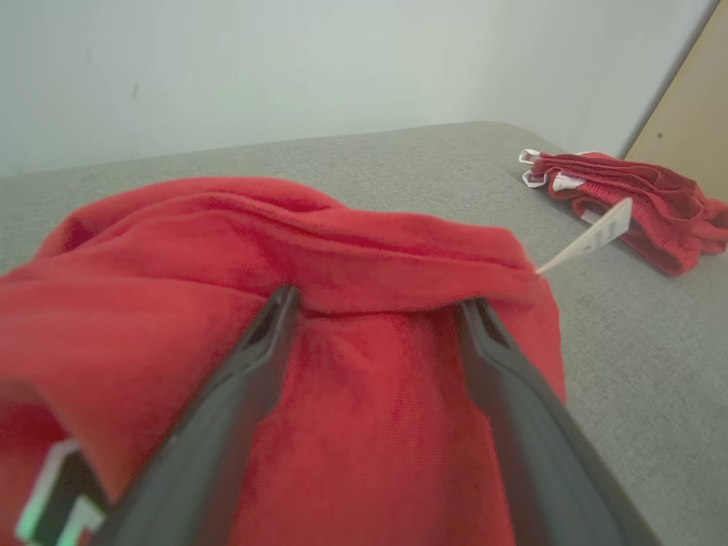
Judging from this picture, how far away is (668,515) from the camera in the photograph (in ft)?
0.55

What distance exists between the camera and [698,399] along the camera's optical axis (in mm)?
222

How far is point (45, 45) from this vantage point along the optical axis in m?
0.34

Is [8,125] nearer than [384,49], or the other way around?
[8,125]

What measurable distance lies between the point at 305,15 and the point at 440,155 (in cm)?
23.0

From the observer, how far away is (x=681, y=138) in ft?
3.07

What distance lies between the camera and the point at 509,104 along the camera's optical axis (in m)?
0.71

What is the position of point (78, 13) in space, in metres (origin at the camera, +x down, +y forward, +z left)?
(-0.233, 0.341, 0.256)

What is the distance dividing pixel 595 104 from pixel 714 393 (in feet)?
2.70

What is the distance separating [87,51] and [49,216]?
242 millimetres

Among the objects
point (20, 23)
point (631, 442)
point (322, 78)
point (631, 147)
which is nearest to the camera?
point (631, 442)

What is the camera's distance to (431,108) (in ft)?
2.06

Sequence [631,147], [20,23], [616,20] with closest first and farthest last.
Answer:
1. [20,23]
2. [616,20]
3. [631,147]

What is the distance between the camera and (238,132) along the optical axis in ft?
1.60

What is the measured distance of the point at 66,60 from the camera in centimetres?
35.6

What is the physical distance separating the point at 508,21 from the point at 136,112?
1.784 ft

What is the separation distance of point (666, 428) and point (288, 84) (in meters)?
0.50

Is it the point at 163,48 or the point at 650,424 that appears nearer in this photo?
the point at 650,424

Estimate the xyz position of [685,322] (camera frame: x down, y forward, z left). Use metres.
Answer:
(0.036, 0.272, -0.236)

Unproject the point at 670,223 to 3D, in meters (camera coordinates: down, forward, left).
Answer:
(-0.037, 0.278, -0.227)

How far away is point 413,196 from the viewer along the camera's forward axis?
313mm

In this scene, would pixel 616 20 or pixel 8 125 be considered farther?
pixel 616 20

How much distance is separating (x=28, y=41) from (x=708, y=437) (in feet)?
1.93
